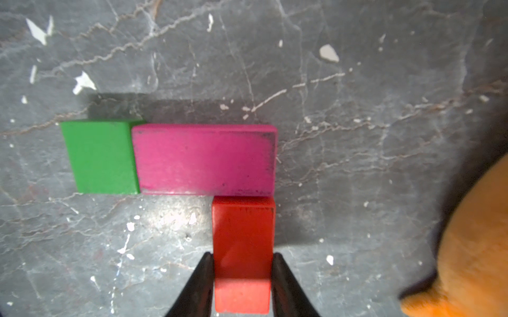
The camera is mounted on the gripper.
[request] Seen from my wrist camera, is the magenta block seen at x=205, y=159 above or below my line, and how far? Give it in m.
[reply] 0.05 metres up in the tool frame.
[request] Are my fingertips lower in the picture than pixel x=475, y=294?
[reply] No.
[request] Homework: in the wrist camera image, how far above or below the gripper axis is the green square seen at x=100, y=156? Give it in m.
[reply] You need 0.05 metres up.
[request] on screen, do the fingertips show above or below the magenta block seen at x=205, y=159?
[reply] The fingertips appear below the magenta block seen at x=205, y=159 in the picture.
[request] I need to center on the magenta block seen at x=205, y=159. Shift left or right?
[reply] Left, that's it.
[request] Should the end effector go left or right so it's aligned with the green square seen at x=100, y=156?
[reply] Pretty sure it's left.
